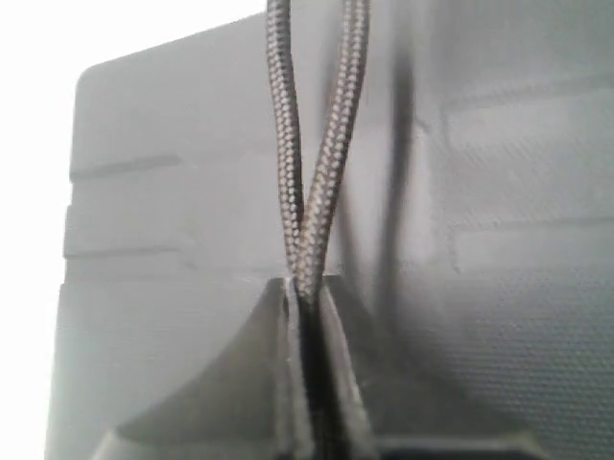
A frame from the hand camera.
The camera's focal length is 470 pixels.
- viewer distance to the spot at (484, 336) (centimetres): 13.5
- the spot at (263, 120) depth value (centimetres): 18.4
- 3D dist the spot at (420, 129) to the spot at (484, 336) (centimetres): 6.6
- distance from camera to the spot at (104, 306) (centimetres): 21.1
- the spot at (420, 129) or the spot at (581, 171) nearer camera: spot at (581, 171)
